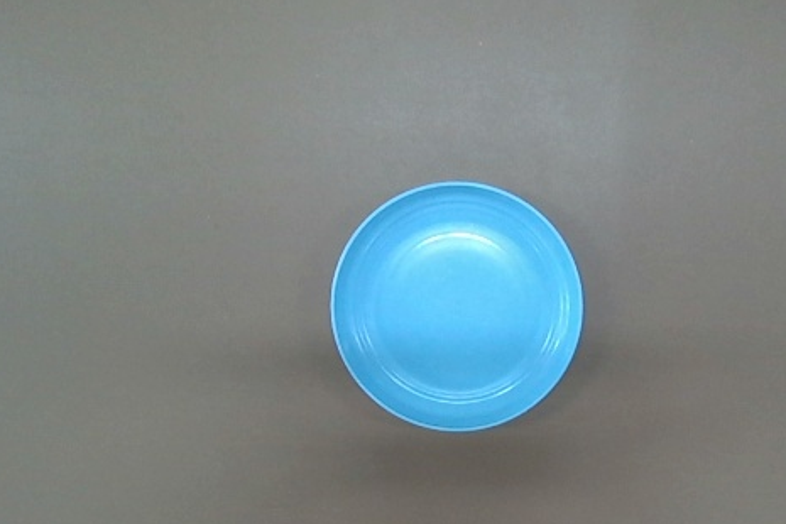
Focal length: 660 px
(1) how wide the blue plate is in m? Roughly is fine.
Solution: roughly 0.20 metres
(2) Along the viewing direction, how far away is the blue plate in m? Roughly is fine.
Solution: roughly 0.53 metres
